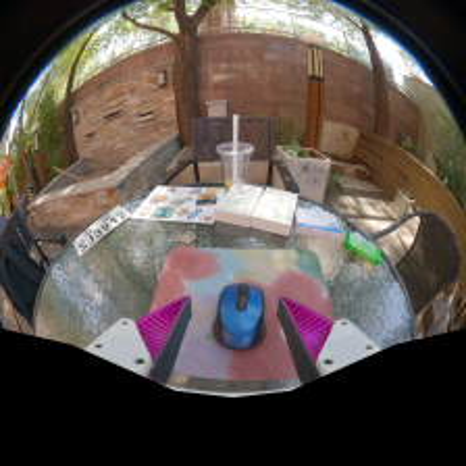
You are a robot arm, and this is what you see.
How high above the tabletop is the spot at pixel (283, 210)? 0.026 metres
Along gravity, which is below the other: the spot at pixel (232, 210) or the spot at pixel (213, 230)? the spot at pixel (213, 230)
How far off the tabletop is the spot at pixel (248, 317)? 0.037 metres
